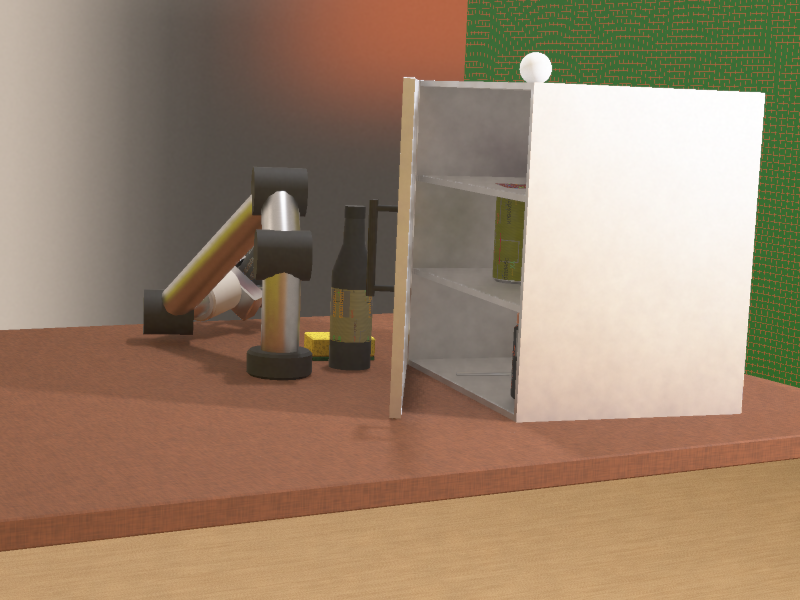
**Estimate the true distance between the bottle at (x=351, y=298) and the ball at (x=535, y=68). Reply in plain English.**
Just about 1.3 ft.

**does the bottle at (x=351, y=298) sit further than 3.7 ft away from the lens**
Yep.

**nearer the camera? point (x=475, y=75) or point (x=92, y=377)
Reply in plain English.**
Going with point (x=92, y=377).

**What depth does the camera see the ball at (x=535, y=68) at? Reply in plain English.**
Approximately 6.6 ft.

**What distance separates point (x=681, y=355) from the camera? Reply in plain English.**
Roughly 6.3 ft from the viewpoint.

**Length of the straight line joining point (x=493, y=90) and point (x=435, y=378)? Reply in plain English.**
I'd say 1.4 ft.

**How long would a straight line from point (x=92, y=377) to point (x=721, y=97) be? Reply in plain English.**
Approximately 2.9 ft.

